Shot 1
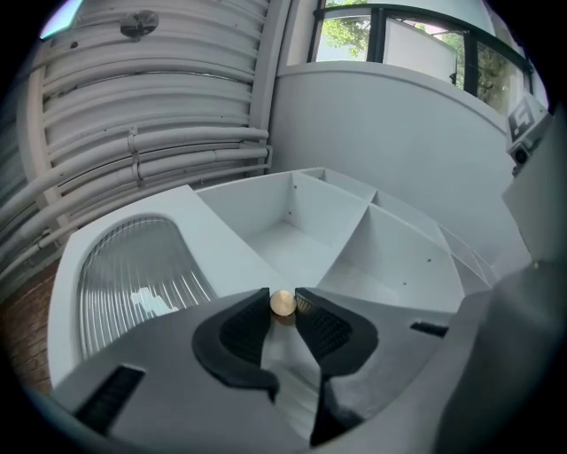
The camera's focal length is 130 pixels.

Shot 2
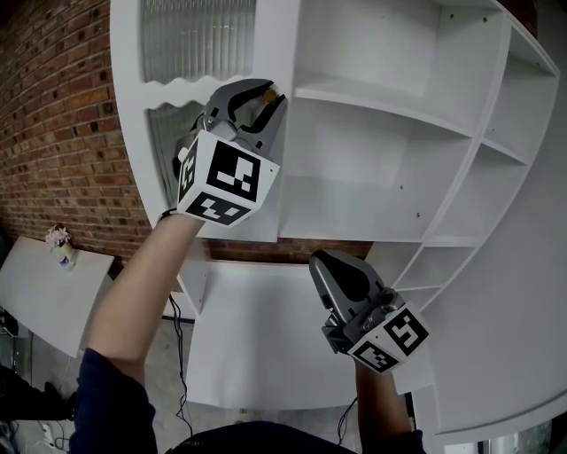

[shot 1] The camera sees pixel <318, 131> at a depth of 93.6 cm.
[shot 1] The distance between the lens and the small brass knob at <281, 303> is 10.4 cm.
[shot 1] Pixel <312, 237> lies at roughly 58.9 cm from the camera.
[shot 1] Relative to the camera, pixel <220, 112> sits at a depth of 95.3 cm.
